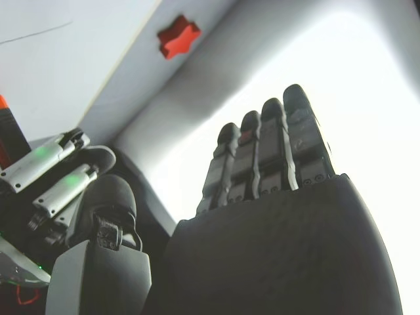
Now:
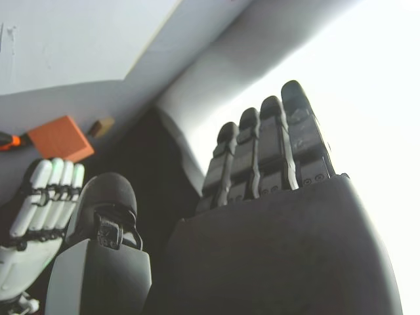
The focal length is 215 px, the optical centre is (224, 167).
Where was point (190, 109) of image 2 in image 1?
[147, 149]
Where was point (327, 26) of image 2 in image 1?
[257, 73]
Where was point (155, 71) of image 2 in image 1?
[106, 119]
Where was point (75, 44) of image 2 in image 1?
[16, 113]
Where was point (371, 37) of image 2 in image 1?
[294, 80]
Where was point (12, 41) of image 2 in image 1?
out of view
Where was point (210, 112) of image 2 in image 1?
[166, 150]
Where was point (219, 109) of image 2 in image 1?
[174, 147]
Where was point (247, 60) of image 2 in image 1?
[194, 104]
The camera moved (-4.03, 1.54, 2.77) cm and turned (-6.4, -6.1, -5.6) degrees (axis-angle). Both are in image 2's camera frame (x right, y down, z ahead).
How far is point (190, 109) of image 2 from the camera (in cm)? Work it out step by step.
In image 1: (147, 149)
Lens distortion: small
Corrected for the turn = (147, 149) rotated by (6.4, 6.1, 5.6) degrees = (174, 119)
Disparity in x = 174 - 190 = -16 px
Pixels from centre = 174 - 224 = -50 px
Depth = (focal length * move right - pixels from centre * move ahead) / disparity = (215 * (-4.03) - (-50) * 2.77) / (-16) = (-866.45 - (-138.5)) / (-16) = -727.95 / (-16) = 45.5 cm
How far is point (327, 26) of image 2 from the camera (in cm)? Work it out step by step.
In image 1: (257, 73)
Lens distortion: small
Corrected for the turn = (257, 73) rotated by (6.4, 6.1, 5.6) degrees = (295, 45)
Disparity in x = 295 - 327 = -32 px
Pixels from centre = 295 - 224 = 71 px
Depth = (focal length * move right - pixels from centre * move ahead) / disparity = (215 * (-4.03) - 71 * 2.77) / (-32) = (-866.45 - 196.67) / (-32) = -1063.12 / (-32) = 33.2 cm
